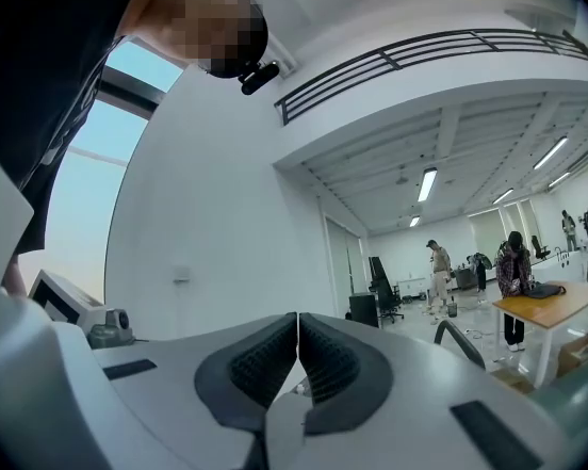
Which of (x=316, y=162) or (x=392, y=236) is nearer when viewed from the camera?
(x=316, y=162)

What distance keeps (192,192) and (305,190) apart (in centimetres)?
159.6

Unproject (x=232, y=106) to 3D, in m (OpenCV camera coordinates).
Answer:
(-0.630, -1.307, 1.321)

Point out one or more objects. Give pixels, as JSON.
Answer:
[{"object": "people", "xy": [440, 269]}]

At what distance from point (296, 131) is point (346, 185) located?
1.483 metres

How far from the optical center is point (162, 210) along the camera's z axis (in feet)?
2.386

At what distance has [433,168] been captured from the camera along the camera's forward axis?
168.8 centimetres

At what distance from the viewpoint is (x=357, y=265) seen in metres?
4.447

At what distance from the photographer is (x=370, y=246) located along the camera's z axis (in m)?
5.381

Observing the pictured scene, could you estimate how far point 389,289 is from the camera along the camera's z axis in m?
4.426

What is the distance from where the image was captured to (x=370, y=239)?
541.5cm

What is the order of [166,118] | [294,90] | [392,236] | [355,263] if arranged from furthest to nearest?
1. [392,236]
2. [355,263]
3. [294,90]
4. [166,118]

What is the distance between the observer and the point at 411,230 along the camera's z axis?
459.9 centimetres

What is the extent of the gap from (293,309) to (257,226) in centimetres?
82.8

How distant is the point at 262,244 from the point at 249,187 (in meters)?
0.503

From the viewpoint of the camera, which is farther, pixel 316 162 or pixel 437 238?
pixel 437 238

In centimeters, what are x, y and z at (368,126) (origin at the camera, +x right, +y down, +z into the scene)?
(66.0, -98.0, 120.1)

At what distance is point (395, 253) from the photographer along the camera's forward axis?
478.1cm
